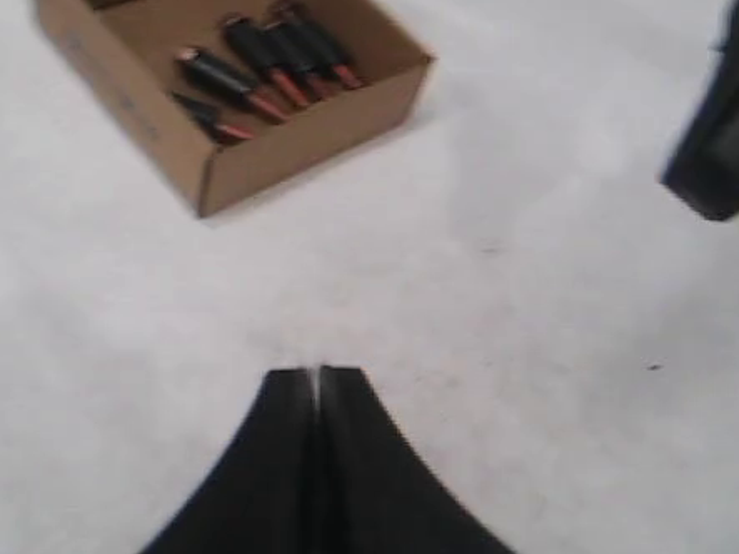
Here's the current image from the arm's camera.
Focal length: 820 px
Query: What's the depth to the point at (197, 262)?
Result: 36.9 cm
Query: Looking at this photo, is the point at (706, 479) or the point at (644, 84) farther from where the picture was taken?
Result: The point at (644, 84)
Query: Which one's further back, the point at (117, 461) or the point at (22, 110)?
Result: The point at (22, 110)
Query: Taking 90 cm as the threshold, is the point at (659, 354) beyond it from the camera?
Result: No
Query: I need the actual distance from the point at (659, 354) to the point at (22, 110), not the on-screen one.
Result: 33.1 cm
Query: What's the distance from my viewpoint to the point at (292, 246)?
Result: 39.0 cm
